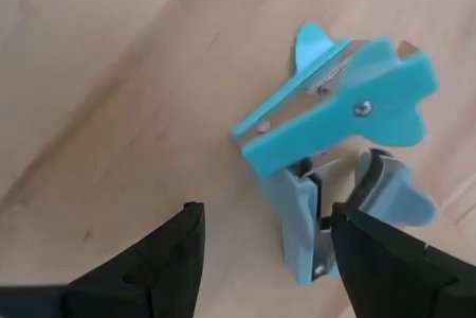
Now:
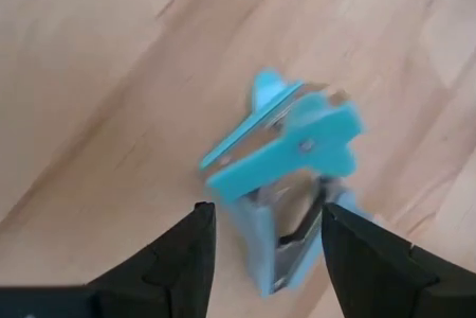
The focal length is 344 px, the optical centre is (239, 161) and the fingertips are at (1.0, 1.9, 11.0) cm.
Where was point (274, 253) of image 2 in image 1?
[315, 235]
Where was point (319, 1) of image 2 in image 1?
out of view
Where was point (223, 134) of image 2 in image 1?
[261, 98]
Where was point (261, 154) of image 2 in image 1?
[306, 119]
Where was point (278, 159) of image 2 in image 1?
[327, 125]
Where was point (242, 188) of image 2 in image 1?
[282, 159]
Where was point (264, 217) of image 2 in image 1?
[307, 194]
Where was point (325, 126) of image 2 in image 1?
[388, 84]
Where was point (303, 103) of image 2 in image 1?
[363, 54]
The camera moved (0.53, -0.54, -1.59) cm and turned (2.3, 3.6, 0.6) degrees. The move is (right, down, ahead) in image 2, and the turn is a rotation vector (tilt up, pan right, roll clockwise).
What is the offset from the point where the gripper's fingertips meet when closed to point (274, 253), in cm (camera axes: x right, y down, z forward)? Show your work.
Match in image 1: (315, 235)
Lens distortion: small
Without the rotation = (315, 235) rotated by (-2.3, -3.6, -0.6) degrees = (294, 248)
Parallax in x = 294 − 274 = 20 px
Pixels from centre = 294 − 239 = 55 px
Depth = (focal length × move right − pixels from centre × move ahead) / parallax = (344 × 0.53 − 55 × (-1.59)) / 20 = (182.32 − (-87.45)) / 20 = 269.77 / 20 = 13.5 cm
Right of the camera = (x − centre x) × depth / focal length = (274 − 239) × 13.5 / 344 = 1.4 cm
Down from the camera = (y − centre y) × depth / focal length = (253 − 161) × 13.5 / 344 = 3.6 cm
From the fingertips = (right, down, depth) − fingertips = (1.4, 3.6, 13.5) − (1.0, 1.9, 11.0) = (0.4, 1.7, 2.5) cm
Would the fingertips close on that exact spot? no
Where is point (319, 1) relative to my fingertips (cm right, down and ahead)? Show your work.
Match in image 1: out of view, so can't triangulate
Estimated depth ≈ 14.0 cm
Right of the camera = (x − centre x) × depth / focal length = (319 − 239) × 14.0 / 344 = 3.3 cm
Down from the camera = (y − centre y) × depth / focal length = (1 − 161) × 14.0 / 344 = -6.5 cm
From the fingertips = (right, down, depth) − fingertips = (3.3, -6.5, 14.0) − (1.0, 1.9, 11.0) = (2.3, -8.4, 3.0) cm
Would the fingertips close on that exact spot? no
